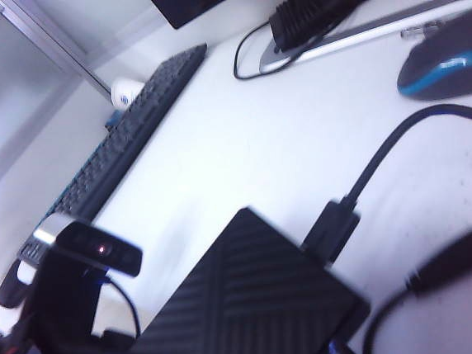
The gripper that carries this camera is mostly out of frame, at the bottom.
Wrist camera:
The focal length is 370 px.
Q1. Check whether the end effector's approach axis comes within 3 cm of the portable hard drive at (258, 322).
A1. no

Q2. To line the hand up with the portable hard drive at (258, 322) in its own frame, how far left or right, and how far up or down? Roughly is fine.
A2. right: 2 cm / down: 5 cm

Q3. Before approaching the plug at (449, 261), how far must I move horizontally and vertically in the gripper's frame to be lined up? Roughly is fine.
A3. right: 12 cm / down: 4 cm

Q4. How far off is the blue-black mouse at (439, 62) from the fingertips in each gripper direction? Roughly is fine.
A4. right: 14 cm / up: 3 cm / forward: 18 cm

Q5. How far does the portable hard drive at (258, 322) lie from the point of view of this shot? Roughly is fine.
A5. 16 cm

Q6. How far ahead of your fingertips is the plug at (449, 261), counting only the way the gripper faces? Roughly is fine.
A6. 8 cm

